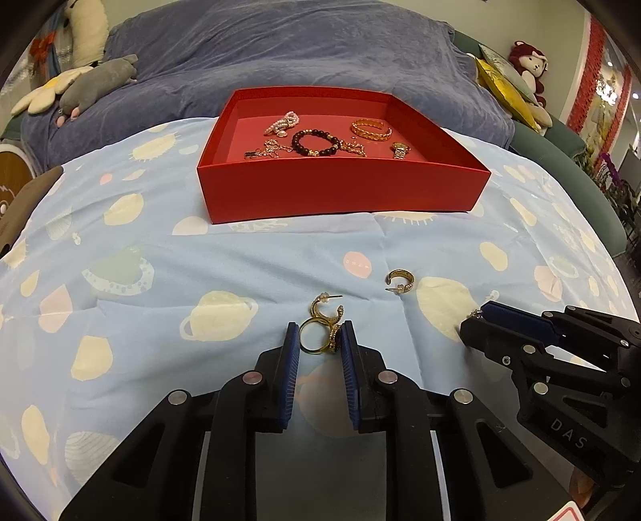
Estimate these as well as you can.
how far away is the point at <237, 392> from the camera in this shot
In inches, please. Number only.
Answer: 2.6
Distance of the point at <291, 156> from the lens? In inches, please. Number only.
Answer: 9.5
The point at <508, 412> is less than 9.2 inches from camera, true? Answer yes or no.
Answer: Yes
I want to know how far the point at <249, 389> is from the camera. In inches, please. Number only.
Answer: 2.7
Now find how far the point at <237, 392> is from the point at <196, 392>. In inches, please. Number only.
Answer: 2.2
